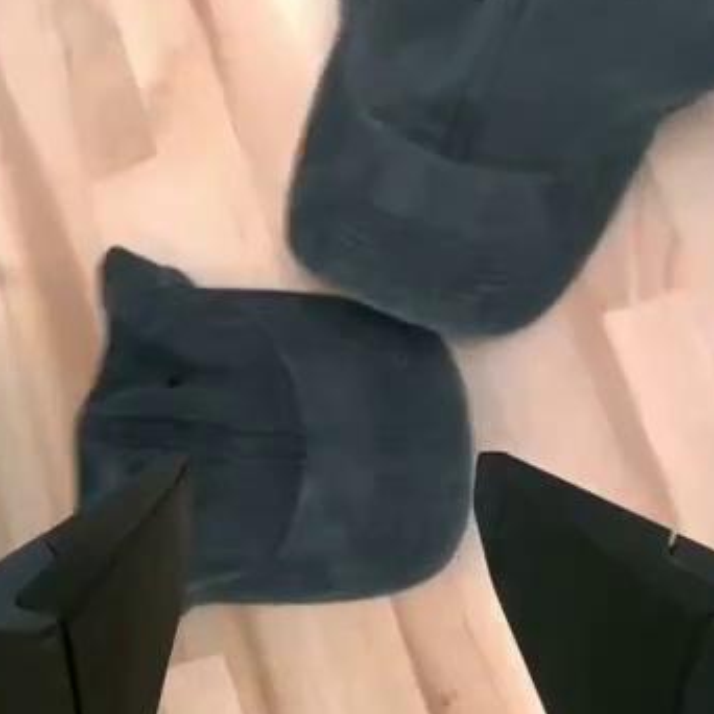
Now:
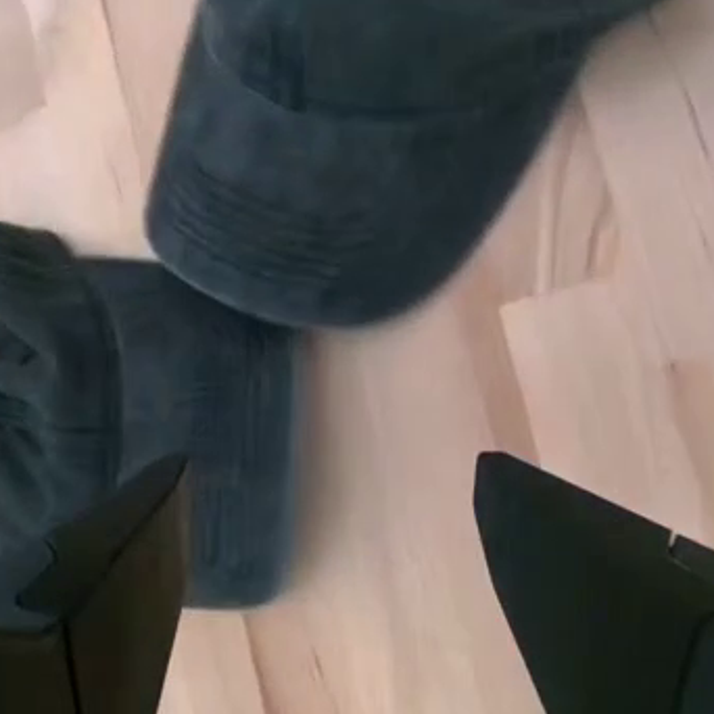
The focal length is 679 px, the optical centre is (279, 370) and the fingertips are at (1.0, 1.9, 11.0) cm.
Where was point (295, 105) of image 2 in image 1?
[465, 157]
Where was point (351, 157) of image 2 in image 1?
[505, 200]
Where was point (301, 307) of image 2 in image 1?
[463, 319]
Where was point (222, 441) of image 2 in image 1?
[402, 436]
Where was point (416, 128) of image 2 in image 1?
[552, 178]
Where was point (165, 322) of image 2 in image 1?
[326, 339]
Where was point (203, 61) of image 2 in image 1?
[361, 121]
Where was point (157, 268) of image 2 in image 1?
[294, 295]
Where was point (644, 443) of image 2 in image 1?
out of view
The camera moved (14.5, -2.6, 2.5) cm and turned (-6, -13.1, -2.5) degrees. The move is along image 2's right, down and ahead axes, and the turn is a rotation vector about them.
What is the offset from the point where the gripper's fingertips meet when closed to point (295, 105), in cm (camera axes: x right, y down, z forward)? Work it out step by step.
Match in image 1: (465, 157)
Lens distortion: small
Without the rotation = (465, 157) rotated by (6, 13.1, 2.5) degrees = (672, 63)
Parallax in x = 672 - 295 = 377 px
Pixels from centre = 672 - 279 = 393 px
Depth = (focal length · move right - pixels from centre · move ahead) / parallax = (679 · 14.5 - 393 · 2.5) / 377 = (9845.5 - 982.5) / 377 = 8863 / 377 = 23.5 cm
Right of the camera = (x - centre x) · depth / focal length = (295 - 279) · 23.5 / 679 = 0.6 cm
Down from the camera = (y - centre y) · depth / focal length = (105 - 370) · 23.5 / 679 = -9.2 cm
From the fingertips = (right, down, depth) - fingertips = (0.6, -9.2, 23.5) - (1.0, 1.9, 11.0) = (-0.4, -11.1, 12.5) cm
Between the fingers? no
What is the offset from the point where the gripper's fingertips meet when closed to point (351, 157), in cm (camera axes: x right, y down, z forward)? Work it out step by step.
Match in image 1: (505, 200)
Lens distortion: small
Without the rotation = (505, 200) rotated by (6, 13.1, 2.5) degrees = (718, 112)
Parallax in x = 718 - 351 = 367 px
Pixels from centre = 718 - 279 = 439 px
Depth = (focal length · move right - pixels from centre · move ahead) / parallax = (679 · 14.5 - 439 · 2.5) / 367 = (9845.5 - 1097.5) / 367 = 8748 / 367 = 23.8 cm
Right of the camera = (x - centre x) · depth / focal length = (351 - 279) · 23.8 / 679 = 2.5 cm
Down from the camera = (y - centre y) · depth / focal length = (157 - 370) · 23.8 / 679 = -7.5 cm
From the fingertips = (right, down, depth) - fingertips = (2.5, -7.5, 23.8) - (1.0, 1.9, 11.0) = (1.5, -9.4, 12.8) cm
Between the fingers? no
